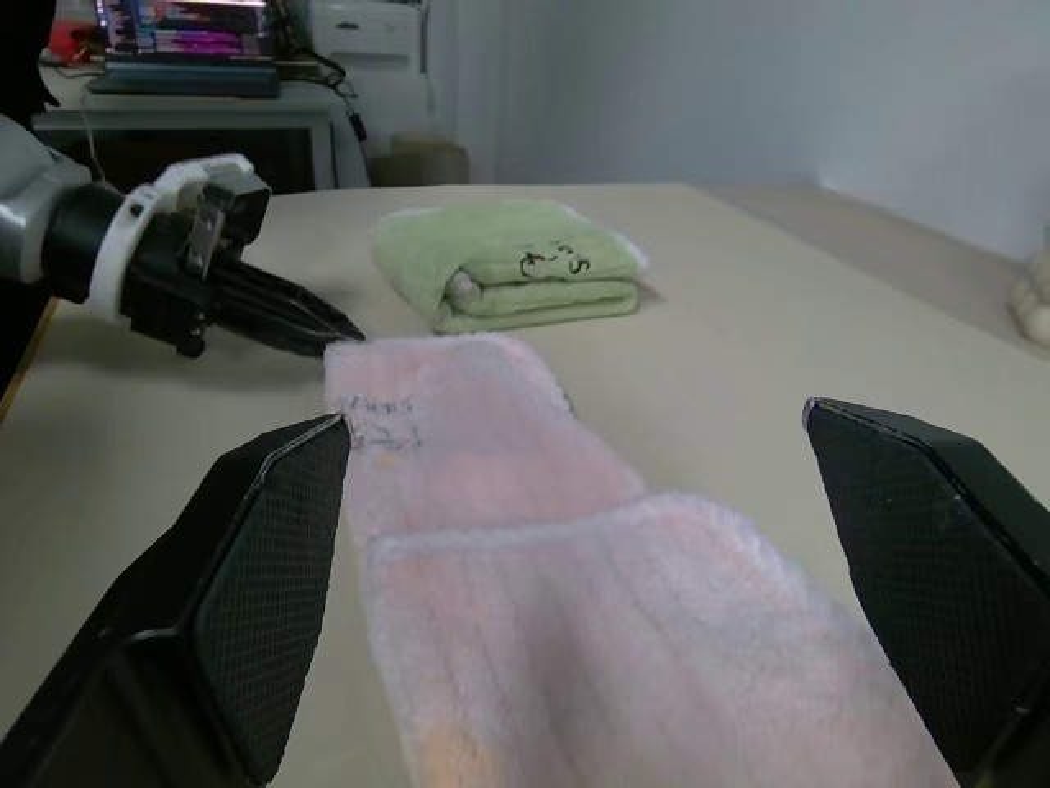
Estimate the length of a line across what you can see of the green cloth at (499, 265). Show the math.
True size ≈ 16.3 cm
Endpoints: (387, 278), (637, 251)
Size in the image = √((637 - 387)² + (278 - 251)²) = 251 px
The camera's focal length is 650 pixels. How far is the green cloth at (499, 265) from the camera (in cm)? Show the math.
Depth = focal length × true size / size in the image = 650 × 16.3 / 251 = 42.2 cm
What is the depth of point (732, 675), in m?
0.186
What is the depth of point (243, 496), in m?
0.068
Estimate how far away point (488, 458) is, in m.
0.288
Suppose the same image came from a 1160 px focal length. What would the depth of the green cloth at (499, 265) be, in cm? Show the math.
Depth = focal length × true size / size in the image = 1160 × 16.3 / 251 = 75.3 cm
